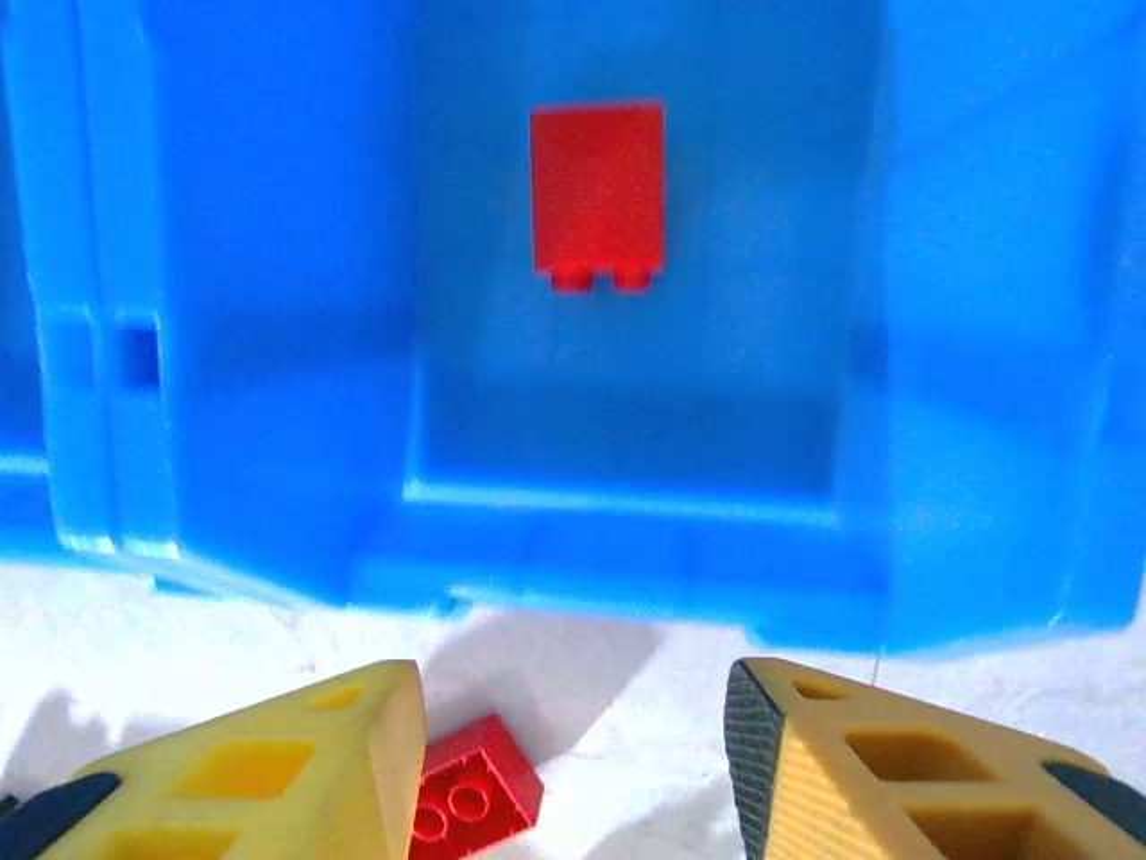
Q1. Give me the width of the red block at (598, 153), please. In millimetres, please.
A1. About 31 mm.

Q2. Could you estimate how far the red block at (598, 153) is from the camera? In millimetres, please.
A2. About 170 mm.

